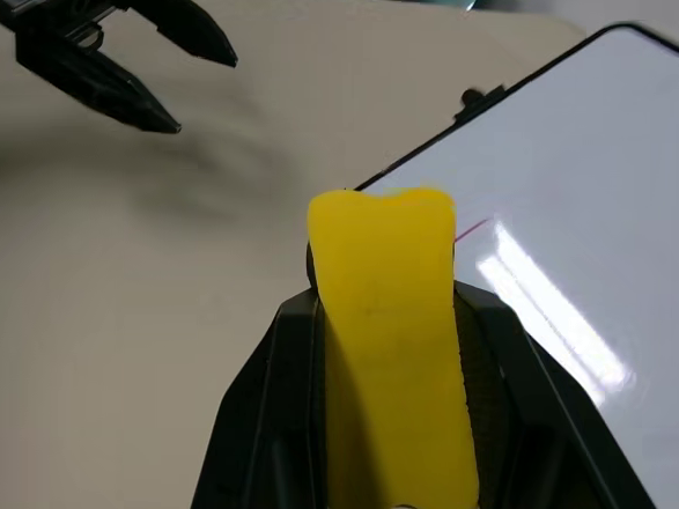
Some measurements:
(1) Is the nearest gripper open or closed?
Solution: Closed on an object
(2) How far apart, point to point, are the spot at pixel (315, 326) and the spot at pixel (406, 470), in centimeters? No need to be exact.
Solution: 3
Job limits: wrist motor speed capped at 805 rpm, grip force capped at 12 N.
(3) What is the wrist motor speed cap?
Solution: The wrist motor speed is capped at 805 rpm.
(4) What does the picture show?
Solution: A black gripper holds a yellow block-like object beside a black-framed whiteboard on a pale surface, with another dark gripper at the upper left.
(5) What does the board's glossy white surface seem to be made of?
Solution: Smooth coated plastic or metal
